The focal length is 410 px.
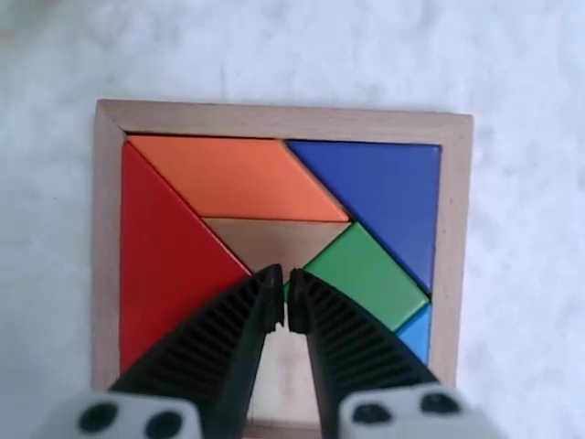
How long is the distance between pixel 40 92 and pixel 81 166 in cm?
2.8

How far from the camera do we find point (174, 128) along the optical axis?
132mm

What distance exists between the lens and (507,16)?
5.17 inches

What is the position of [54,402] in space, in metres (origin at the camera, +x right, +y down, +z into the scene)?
(-0.085, 0.069, 0.152)

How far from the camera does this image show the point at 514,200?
0.136 metres

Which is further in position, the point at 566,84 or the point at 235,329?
the point at 566,84

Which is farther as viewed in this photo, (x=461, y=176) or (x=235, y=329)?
(x=461, y=176)

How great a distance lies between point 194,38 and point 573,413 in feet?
0.591

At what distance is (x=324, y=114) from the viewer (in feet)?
0.423

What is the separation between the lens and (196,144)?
13.1 centimetres

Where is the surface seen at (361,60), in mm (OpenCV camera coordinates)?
(24, -49, 134)

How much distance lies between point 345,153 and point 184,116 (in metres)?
0.052

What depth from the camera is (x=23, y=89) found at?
0.140m

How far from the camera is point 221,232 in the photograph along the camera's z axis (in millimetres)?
133

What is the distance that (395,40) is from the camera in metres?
0.133

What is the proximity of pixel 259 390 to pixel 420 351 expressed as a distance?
0.056 meters

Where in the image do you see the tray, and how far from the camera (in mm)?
[275, 119], 130 mm
